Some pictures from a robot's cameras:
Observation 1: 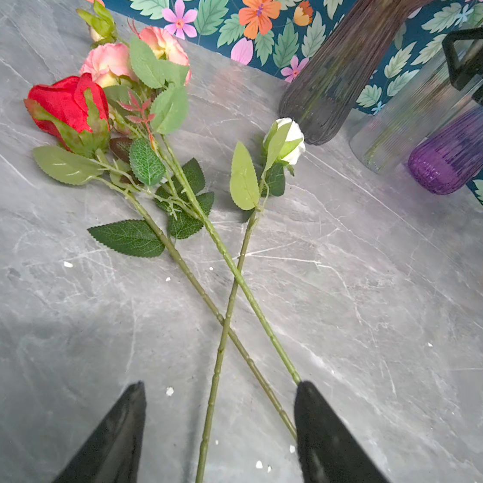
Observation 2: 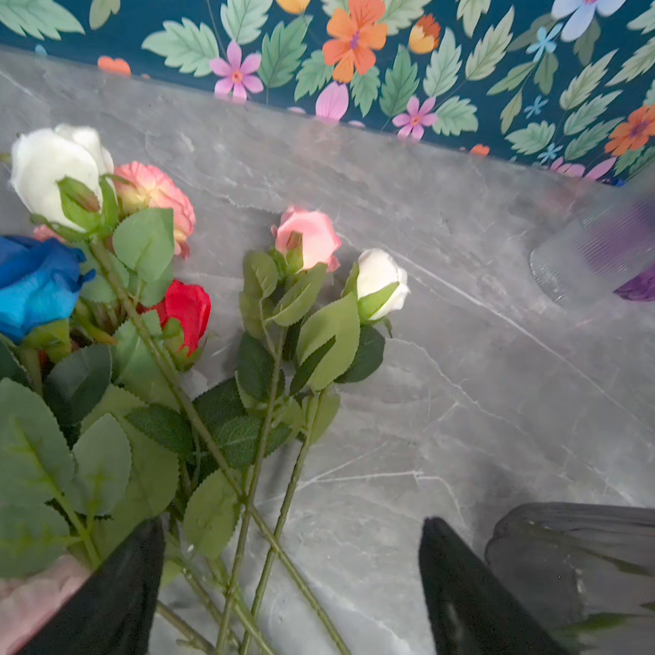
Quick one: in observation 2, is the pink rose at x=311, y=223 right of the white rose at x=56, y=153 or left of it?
right
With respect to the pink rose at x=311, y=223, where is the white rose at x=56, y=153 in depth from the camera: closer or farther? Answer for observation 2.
closer
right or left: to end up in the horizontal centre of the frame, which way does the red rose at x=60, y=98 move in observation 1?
right
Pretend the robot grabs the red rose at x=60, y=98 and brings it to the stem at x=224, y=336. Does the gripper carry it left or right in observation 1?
right
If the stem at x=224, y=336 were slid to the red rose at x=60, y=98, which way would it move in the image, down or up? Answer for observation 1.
up
